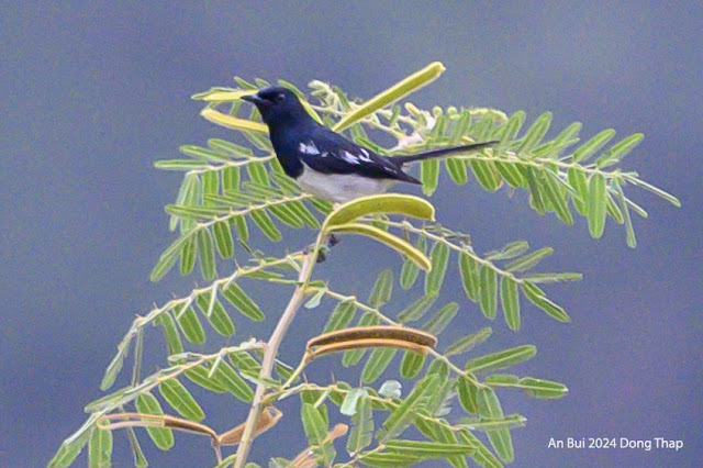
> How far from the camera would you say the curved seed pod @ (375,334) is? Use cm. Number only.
109.8
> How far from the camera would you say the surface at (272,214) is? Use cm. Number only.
130.7
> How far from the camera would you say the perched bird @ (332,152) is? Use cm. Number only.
135.9
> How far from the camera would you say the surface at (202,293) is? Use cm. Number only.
120.1
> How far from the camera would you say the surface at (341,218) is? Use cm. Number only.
112.1
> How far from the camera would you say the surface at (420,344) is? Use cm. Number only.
111.7
